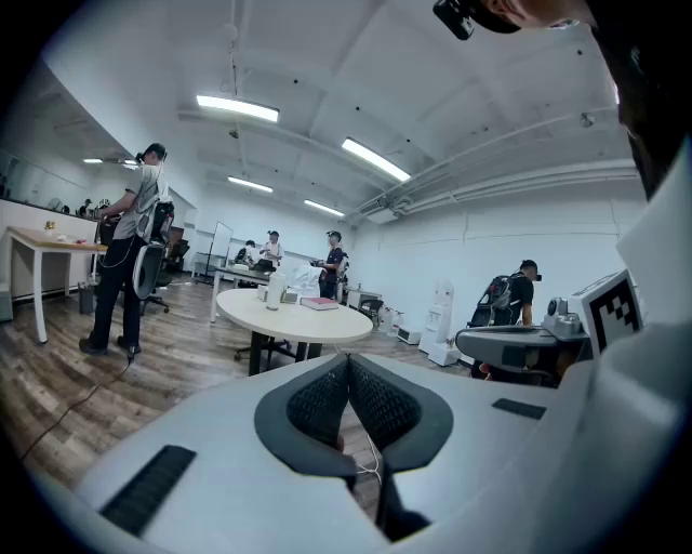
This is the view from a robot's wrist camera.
Could you estimate how far the cup @ 277,290 is from the camera? Measure in m. No need to be exact.
Answer: 0.9 metres
Straight-line distance, the spot at 251,225 to the spot at 199,235? Measure in m. No need to be exact.
Answer: 1.8 metres
quick q: the spot at 251,225 farther from cam than the spot at 440,231? (yes/no)
Answer: yes
Would you say the spot at 199,235 or the spot at 483,167 is farther from the camera?
Answer: the spot at 199,235
which is nearer, the spot at 224,220 or the spot at 268,297
Answer: the spot at 268,297
Depth of the spot at 280,161 from the viewer? Measure in m. No need to be exact.
Answer: 3.6 metres
Estimate the true distance between the cup @ 277,290 and the spot at 280,161. Measure in m. No need to be exact.
Answer: 4.4 metres
